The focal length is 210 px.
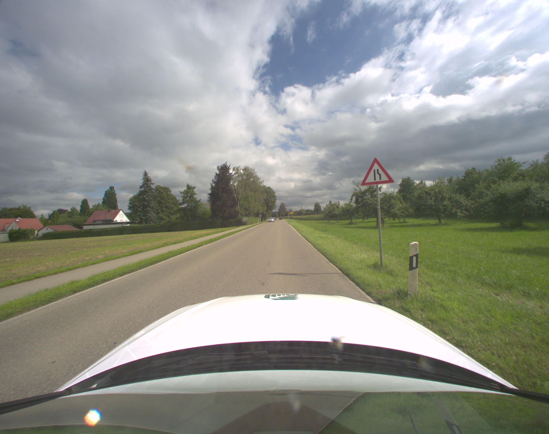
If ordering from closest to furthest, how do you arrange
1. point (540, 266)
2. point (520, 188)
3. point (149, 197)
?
point (540, 266) < point (520, 188) < point (149, 197)

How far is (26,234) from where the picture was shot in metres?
74.4

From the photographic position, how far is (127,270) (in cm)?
636

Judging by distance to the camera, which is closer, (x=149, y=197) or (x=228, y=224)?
(x=228, y=224)

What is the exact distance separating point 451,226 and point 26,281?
119 feet

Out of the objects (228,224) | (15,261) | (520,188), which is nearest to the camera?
(15,261)

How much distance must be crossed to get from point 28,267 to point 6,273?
1912 mm

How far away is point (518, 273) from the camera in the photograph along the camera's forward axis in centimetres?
469

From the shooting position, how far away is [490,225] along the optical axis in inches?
928

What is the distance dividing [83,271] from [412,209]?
4410 cm

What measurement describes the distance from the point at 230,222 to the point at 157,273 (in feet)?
191

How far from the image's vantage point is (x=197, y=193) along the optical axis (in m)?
72.1

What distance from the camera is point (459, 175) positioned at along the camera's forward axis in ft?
165

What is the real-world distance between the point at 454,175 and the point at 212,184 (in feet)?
234

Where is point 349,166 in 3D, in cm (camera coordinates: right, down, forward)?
(194, -134, 562)

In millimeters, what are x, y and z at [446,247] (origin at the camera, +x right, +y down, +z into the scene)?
(7522, 1399, 9187)

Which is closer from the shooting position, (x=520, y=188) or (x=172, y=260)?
(x=172, y=260)

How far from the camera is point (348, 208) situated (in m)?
38.0

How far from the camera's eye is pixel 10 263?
16696 millimetres

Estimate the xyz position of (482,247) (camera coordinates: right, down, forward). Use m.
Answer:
(9.65, 1.49, 9.70)

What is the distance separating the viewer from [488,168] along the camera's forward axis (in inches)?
1738

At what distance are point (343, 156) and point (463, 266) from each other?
433 cm
